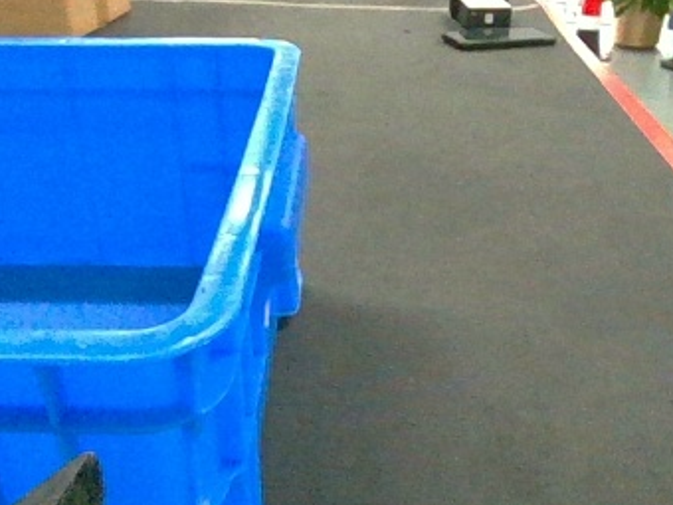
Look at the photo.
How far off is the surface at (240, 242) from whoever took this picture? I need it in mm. 266 millimetres.
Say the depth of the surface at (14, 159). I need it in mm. 519 millimetres.
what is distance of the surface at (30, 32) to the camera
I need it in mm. 1183 millimetres.
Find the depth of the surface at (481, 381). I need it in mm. 469 millimetres.
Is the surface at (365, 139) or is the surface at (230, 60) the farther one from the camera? The surface at (365, 139).
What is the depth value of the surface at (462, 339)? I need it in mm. 511 millimetres.
